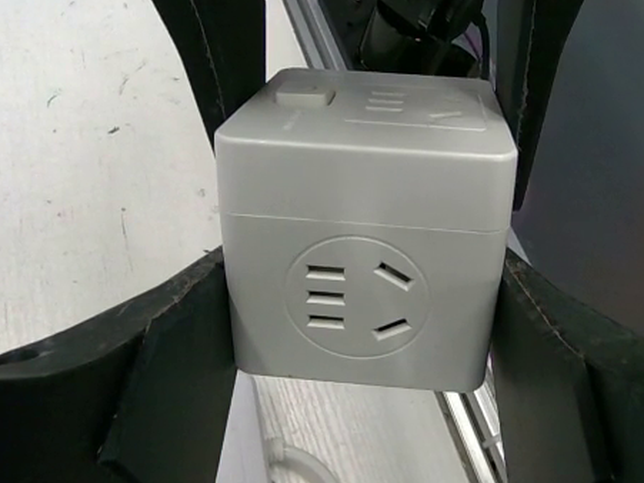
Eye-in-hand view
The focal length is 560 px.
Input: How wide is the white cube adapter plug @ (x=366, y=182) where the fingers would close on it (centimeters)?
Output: 5.7 cm.
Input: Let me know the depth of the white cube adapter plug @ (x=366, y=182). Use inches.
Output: 4.2 in.
